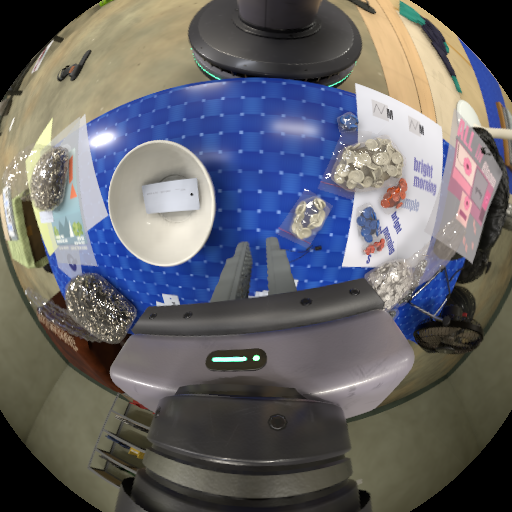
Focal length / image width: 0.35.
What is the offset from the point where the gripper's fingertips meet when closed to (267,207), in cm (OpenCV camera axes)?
(1.2, -6.0, 5.1)

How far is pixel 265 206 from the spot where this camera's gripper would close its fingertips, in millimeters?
80

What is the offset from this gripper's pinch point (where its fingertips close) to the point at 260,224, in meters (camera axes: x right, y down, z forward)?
(0.003, -0.038, 0.062)

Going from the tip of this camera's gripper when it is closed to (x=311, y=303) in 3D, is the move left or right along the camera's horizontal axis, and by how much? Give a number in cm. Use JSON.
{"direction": "right", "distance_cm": 1.8}

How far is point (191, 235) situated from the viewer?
0.743ft

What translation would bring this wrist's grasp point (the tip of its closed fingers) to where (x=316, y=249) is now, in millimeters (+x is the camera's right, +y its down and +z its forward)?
(86, -4, 68)

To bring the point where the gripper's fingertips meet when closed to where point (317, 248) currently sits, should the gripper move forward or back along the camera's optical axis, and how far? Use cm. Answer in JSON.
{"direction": "forward", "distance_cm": 6.8}

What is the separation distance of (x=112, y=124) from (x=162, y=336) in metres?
0.346

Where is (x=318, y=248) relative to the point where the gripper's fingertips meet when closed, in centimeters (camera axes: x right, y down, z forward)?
(8.8, -0.5, 6.8)

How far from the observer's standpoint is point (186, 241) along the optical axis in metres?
0.226

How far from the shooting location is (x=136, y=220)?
0.214 meters

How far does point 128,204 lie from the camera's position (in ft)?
0.654

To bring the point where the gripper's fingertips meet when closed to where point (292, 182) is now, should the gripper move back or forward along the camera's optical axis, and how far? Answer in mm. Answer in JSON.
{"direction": "forward", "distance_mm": 36}

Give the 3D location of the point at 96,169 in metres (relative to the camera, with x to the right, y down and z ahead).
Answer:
(-0.289, -0.157, 0.207)

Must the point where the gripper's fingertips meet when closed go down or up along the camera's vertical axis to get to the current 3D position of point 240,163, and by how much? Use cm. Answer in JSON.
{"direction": "up", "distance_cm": 11.5}

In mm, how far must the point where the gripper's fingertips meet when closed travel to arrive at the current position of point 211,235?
101

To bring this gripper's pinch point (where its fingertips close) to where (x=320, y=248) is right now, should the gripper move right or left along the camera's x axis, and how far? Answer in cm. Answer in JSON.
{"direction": "right", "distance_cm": 9.2}

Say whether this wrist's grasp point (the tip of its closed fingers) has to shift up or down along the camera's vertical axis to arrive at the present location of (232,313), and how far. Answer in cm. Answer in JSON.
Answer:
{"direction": "down", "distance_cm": 2.9}
